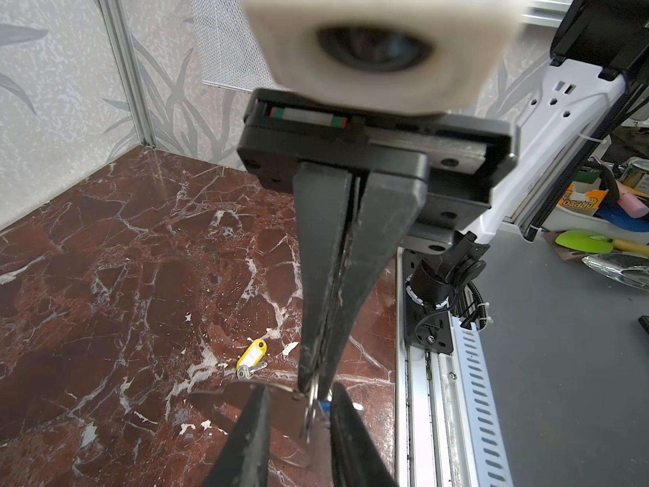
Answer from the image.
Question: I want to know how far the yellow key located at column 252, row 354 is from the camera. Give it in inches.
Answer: roughly 14.4 inches

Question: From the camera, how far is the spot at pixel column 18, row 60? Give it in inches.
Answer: roughly 17.4 inches

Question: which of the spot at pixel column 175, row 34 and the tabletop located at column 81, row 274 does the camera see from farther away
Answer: the spot at pixel column 175, row 34

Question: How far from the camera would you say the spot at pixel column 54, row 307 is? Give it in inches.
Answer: roughly 14.3 inches

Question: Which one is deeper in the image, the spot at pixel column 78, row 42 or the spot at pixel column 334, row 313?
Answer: the spot at pixel column 78, row 42

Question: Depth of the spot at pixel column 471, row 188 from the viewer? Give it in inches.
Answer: roughly 4.5 inches

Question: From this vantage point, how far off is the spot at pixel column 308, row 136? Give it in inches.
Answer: roughly 3.9 inches

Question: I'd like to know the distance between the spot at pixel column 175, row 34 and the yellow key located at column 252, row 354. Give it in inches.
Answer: roughly 26.9 inches

